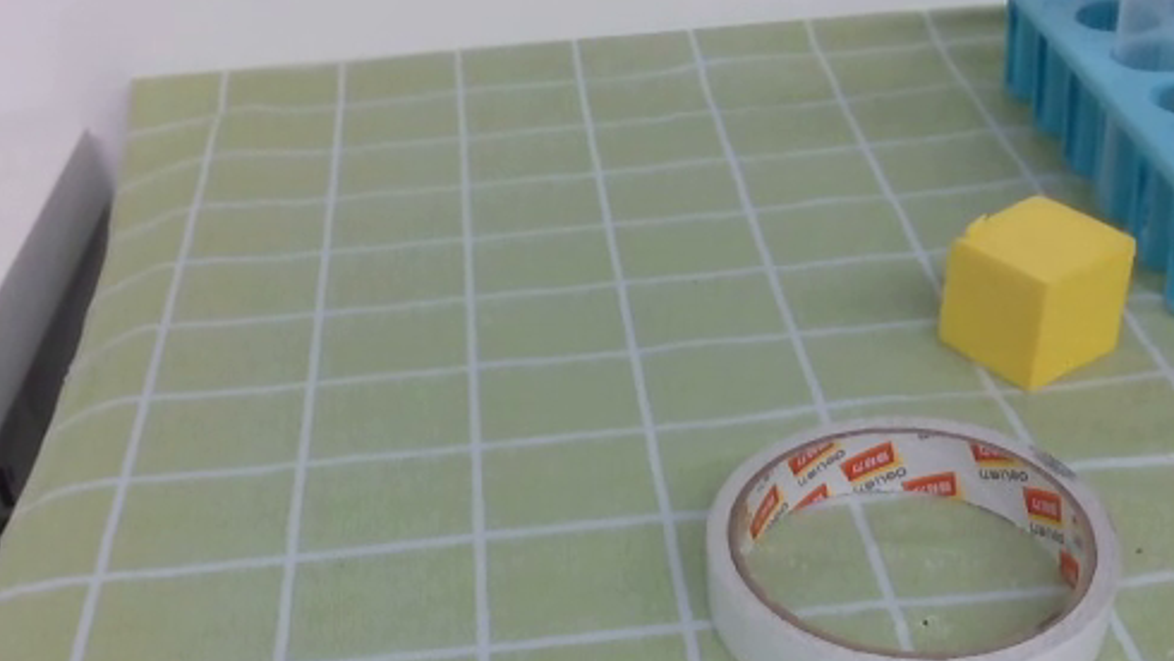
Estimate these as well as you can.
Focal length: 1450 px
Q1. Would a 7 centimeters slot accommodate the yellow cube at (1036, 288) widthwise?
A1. Yes.

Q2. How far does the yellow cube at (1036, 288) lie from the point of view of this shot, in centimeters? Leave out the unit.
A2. 39.6

